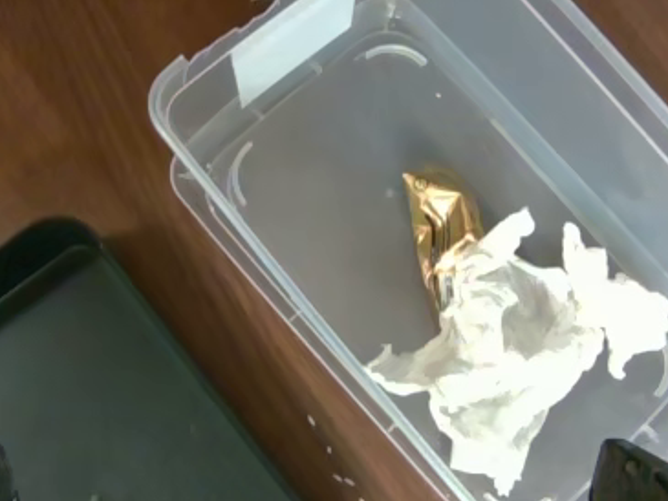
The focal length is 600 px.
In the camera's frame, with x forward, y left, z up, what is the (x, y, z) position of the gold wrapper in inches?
13.0, -3.0, 1.2
